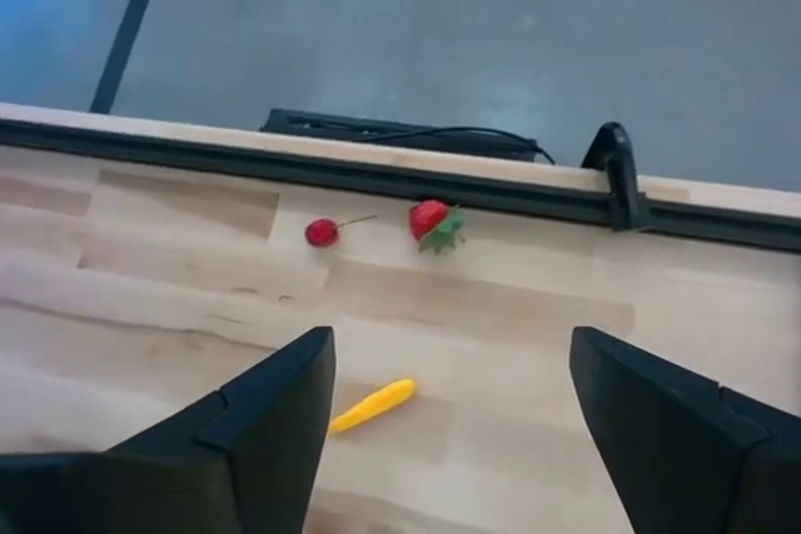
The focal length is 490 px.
What's the distance between the gripper's fingertips and the cherry at (322, 232)?
A: 56.6 centimeters B: 27.2 centimeters C: 13.1 centimeters
-> B
So how far away from us is the strawberry at (429, 220) in this picture?
A: 56.2 centimeters B: 34.3 centimeters
-> B
In the left-right direction, how far is the strawberry at (429, 220) from the fingers in cm?
-> 0.5 centimeters left
